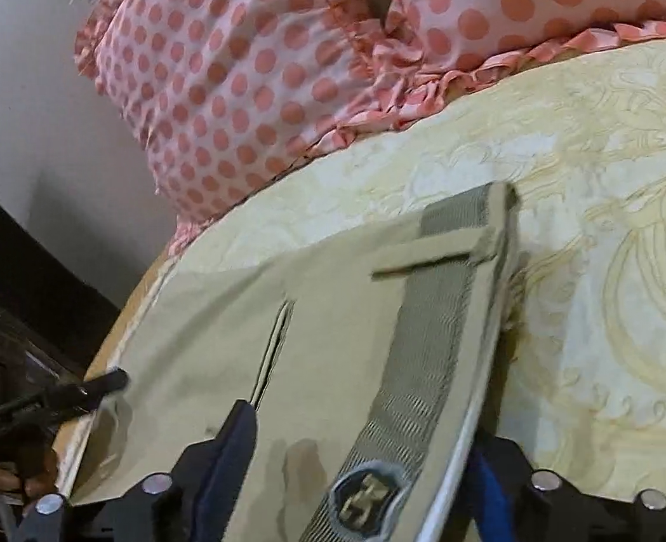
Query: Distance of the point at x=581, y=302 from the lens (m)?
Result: about 0.113 metres
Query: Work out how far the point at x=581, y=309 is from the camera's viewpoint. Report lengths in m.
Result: about 0.112 metres
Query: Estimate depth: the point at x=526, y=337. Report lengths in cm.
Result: about 12.1 centimetres
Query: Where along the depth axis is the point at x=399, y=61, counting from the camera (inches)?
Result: about 14.7 inches
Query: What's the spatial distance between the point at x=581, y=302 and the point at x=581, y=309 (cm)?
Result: about 0.3 centimetres
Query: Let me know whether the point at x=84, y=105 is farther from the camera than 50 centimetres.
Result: yes
